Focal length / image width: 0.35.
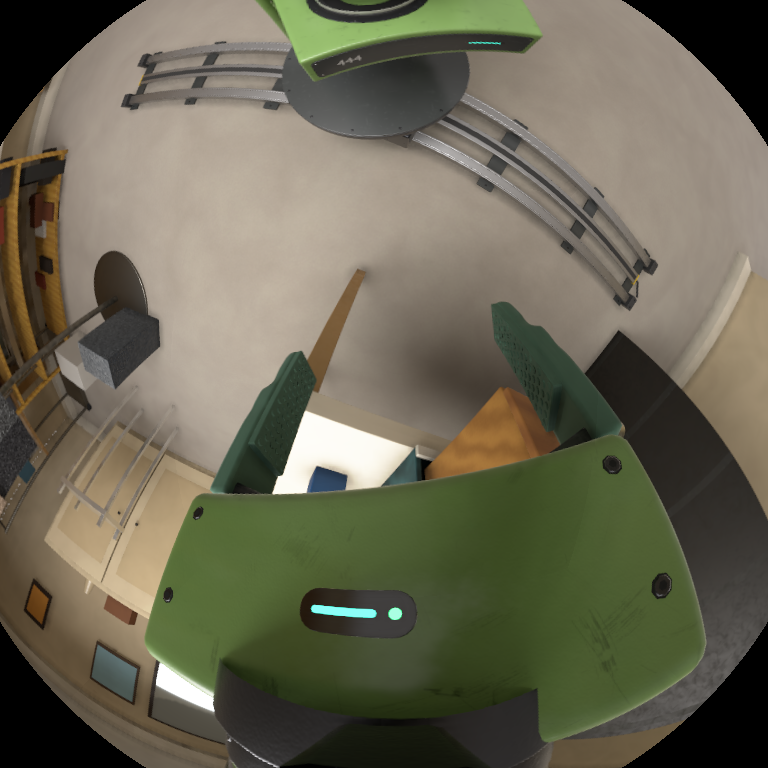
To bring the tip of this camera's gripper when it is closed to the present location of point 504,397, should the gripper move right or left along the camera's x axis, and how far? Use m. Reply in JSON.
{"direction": "right", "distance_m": 0.106}

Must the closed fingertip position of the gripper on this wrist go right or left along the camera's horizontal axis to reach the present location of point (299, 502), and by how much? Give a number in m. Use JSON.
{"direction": "left", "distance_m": 0.025}

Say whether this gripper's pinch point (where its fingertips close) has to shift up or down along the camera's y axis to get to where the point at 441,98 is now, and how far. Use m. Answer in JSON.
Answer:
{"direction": "up", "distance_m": 0.689}

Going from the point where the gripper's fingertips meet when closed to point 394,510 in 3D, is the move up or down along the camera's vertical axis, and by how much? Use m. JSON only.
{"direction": "down", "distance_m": 0.044}

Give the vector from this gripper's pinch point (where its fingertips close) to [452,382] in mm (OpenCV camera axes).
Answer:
(312, 15, 1096)

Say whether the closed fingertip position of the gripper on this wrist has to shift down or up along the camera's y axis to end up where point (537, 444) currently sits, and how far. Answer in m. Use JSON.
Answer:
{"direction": "down", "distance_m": 0.067}

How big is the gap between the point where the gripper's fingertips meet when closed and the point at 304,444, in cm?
26.0

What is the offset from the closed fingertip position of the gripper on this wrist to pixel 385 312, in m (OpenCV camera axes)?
(-0.001, -0.261, 0.905)

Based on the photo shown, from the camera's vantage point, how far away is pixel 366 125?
1.504 feet

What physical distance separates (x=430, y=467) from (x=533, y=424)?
0.153 m

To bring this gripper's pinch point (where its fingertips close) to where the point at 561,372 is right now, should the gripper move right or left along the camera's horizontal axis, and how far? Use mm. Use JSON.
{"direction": "right", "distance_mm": 49}

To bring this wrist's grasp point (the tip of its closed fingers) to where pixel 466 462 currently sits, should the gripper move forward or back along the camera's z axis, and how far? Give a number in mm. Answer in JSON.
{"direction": "forward", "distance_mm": 112}

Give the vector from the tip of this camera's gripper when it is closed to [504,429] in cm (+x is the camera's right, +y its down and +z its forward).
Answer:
(9.9, 6.2, 7.7)

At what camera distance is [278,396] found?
0.117 meters

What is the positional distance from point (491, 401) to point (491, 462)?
0.064 m

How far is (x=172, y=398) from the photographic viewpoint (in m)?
1.396

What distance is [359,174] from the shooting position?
732 mm

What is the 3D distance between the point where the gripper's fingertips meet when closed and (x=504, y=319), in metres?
0.058

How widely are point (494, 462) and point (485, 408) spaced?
0.062m

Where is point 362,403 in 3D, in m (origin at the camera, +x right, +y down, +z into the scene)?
(-0.106, 0.096, 1.338)
